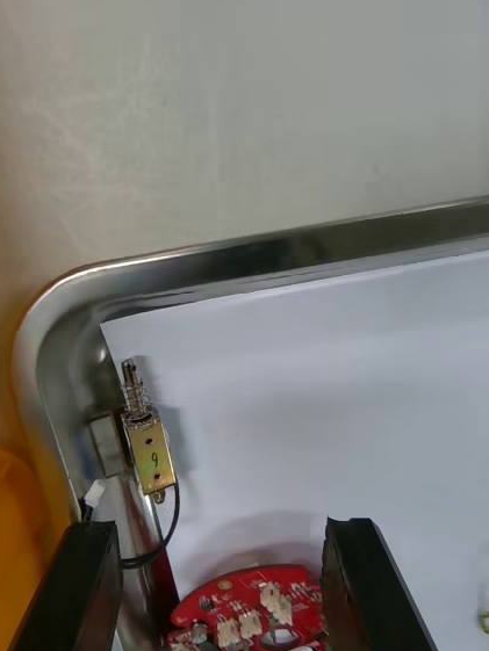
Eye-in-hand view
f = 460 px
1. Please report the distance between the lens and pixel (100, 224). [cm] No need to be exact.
Roughly 16 cm.
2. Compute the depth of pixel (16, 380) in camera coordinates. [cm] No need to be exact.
Roughly 15 cm.
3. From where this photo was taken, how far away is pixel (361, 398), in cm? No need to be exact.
Roughly 18 cm.
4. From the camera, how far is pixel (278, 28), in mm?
Roughly 148 mm.
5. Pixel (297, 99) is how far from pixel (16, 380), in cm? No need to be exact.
Roughly 13 cm.
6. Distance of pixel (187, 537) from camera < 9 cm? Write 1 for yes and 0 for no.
0
